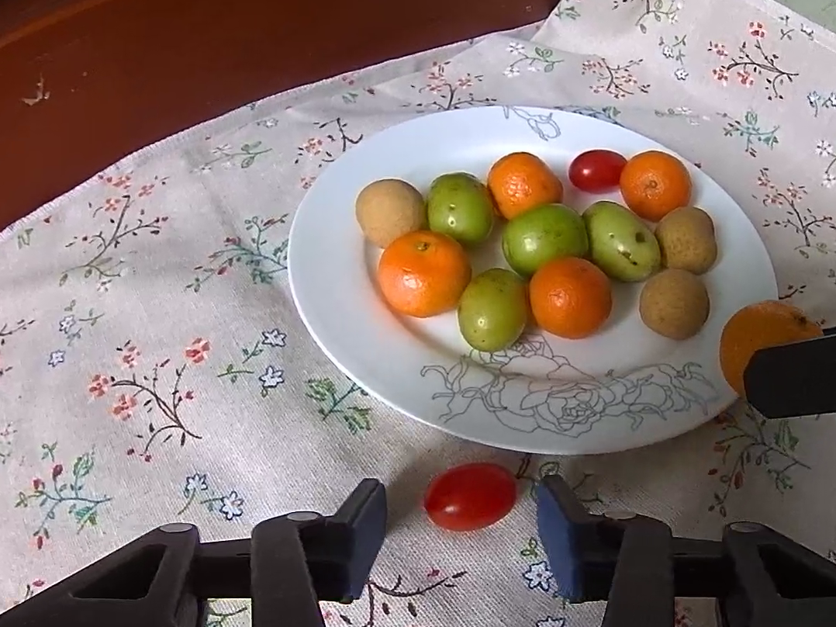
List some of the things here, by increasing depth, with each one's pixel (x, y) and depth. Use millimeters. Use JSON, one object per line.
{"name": "red cherry tomato", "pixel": [468, 497], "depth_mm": 161}
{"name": "white plate", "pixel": [626, 386], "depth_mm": 191}
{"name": "green round fruit", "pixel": [493, 309], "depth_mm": 192}
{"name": "brown longan fruit", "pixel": [675, 304], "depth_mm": 197}
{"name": "green round fruit", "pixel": [542, 234], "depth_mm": 210}
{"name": "green round fruit", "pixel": [621, 244], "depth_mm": 214}
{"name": "brown longan fruit", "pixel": [387, 209], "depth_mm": 218}
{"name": "brown longan fruit", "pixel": [685, 236], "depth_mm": 219}
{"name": "green round fruit", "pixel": [459, 207], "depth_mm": 220}
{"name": "red cherry tomato", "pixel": [598, 171], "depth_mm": 253}

